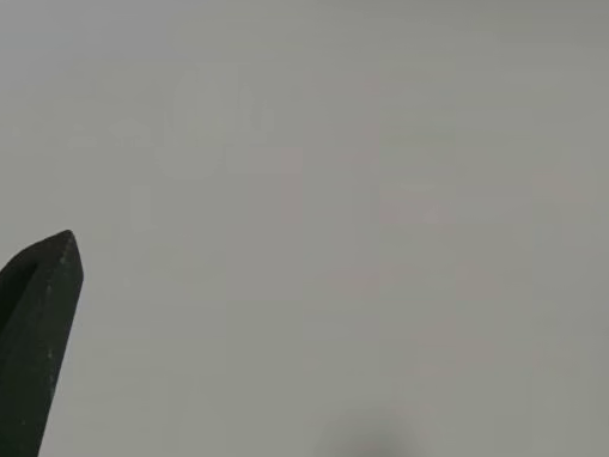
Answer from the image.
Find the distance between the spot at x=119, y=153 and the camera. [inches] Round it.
12 in
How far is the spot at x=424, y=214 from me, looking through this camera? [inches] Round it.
11 in
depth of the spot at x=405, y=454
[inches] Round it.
8 in
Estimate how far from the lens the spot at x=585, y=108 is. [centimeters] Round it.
32 cm
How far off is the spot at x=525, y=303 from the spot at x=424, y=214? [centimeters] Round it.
5 cm
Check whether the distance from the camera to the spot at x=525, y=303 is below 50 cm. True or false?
true
